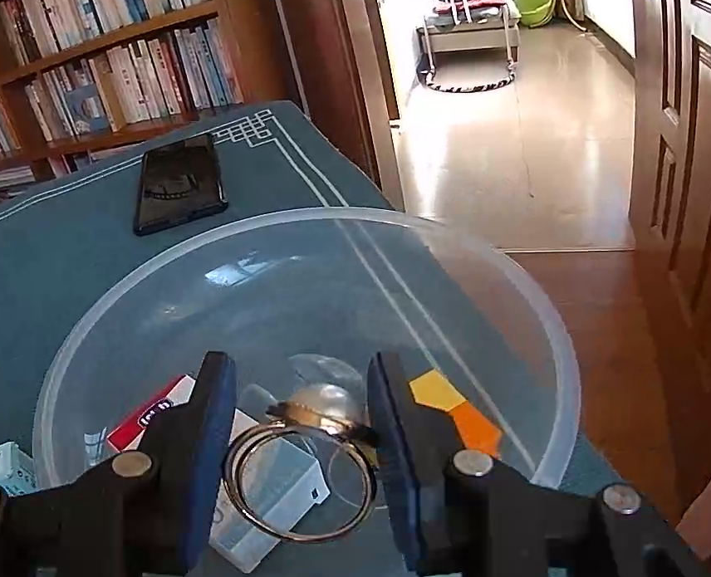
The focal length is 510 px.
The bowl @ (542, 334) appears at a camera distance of two hundred three millimetres.
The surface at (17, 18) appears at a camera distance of one thousand thirty-four millimetres.
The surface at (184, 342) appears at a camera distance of two hundred fifty-eight millimetres.
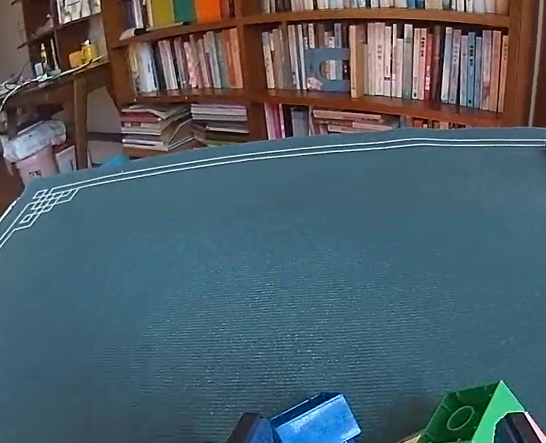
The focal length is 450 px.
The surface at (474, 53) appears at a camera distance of nine hundred fifty-nine millimetres.
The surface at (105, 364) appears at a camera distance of two hundred fifty millimetres.
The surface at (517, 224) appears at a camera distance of three hundred one millimetres.
